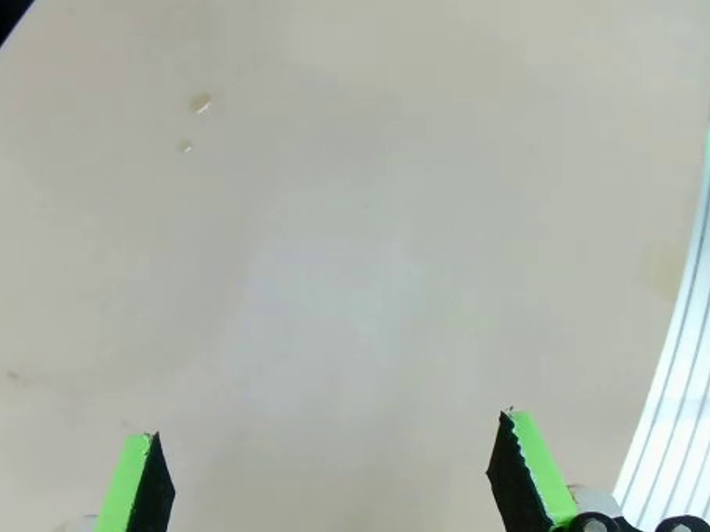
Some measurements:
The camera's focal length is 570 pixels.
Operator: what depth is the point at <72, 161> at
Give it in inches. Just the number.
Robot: 15.4
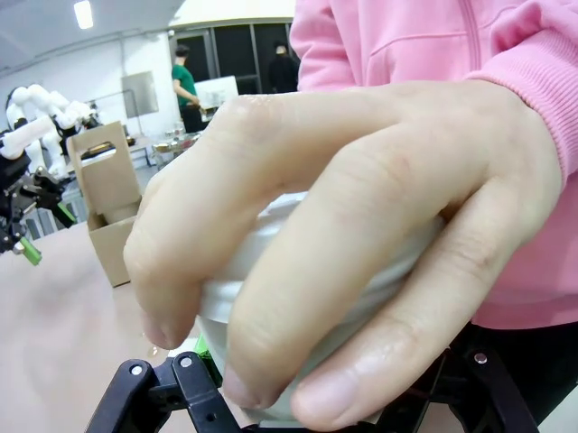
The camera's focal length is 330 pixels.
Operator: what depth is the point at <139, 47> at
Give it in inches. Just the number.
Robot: 199.2
